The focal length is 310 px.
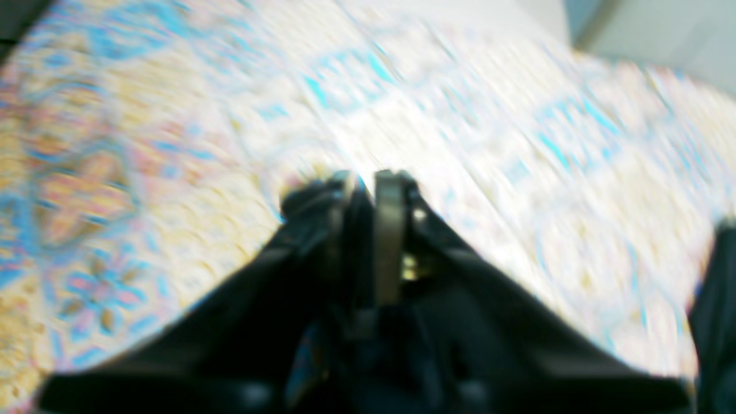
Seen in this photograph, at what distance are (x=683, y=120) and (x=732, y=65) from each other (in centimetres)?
9.5

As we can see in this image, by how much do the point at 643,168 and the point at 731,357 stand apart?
0.579ft

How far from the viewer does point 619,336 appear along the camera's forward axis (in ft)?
0.801

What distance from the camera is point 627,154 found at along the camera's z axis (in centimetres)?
32.1

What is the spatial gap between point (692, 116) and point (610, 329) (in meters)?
0.284

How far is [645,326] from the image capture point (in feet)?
0.813

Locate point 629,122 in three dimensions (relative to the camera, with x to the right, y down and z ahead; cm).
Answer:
(27.9, -9.6, 33.7)

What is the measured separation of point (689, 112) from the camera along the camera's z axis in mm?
350

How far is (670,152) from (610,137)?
0.216ft

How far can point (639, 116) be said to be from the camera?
1.123 ft

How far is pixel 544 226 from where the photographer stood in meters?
0.278

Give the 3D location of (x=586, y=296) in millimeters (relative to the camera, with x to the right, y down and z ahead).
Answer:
(176, 71, 257)

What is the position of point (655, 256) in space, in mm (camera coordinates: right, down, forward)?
(248, 41, 272)

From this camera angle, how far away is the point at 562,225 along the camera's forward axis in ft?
0.920

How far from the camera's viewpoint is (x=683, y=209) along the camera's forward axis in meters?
0.295

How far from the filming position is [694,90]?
36.4cm
